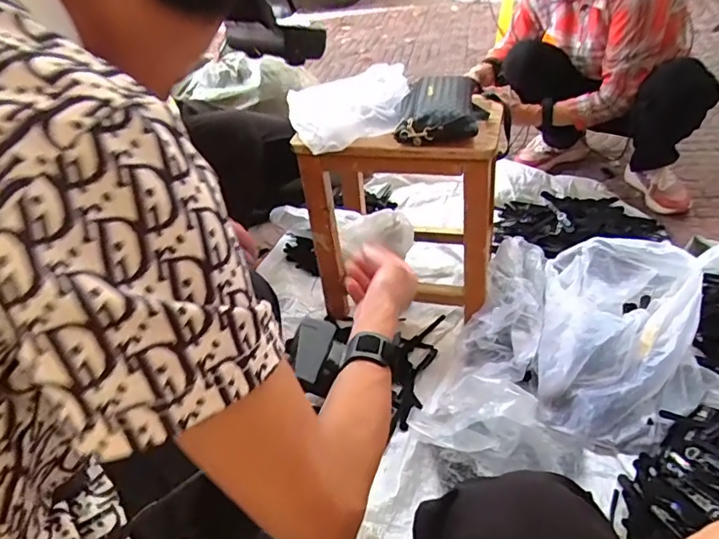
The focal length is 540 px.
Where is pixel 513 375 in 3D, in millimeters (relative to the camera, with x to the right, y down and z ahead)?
(244, 169, 840)

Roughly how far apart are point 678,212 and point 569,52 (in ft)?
1.405

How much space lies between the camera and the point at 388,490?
2.527 feet

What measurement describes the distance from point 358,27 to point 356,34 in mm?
53

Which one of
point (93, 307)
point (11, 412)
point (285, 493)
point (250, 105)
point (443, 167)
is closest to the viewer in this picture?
point (93, 307)

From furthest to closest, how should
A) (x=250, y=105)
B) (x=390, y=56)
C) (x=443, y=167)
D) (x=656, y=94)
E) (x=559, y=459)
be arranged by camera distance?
(x=390, y=56)
(x=250, y=105)
(x=656, y=94)
(x=443, y=167)
(x=559, y=459)

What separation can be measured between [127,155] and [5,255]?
0.202ft

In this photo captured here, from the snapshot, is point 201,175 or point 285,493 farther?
point 285,493

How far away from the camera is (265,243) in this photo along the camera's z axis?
133.1cm

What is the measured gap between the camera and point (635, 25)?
96.3 cm

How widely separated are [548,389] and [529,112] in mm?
635

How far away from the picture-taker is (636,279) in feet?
3.011

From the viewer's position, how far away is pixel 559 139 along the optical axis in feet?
4.338

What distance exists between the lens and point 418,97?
2.686ft

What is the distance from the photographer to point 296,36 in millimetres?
475

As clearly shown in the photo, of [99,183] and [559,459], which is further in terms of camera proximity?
[559,459]

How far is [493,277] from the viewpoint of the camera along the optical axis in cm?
97.9

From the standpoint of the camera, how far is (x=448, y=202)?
135.1 cm

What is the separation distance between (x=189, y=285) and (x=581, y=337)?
70.5 cm

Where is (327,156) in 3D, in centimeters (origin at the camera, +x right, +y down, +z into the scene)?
(-5.0, -18.0, 85.6)

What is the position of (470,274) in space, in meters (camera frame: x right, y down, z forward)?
(0.190, 0.009, 0.907)

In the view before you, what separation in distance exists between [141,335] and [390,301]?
0.954ft

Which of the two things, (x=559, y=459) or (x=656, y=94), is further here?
(x=656, y=94)
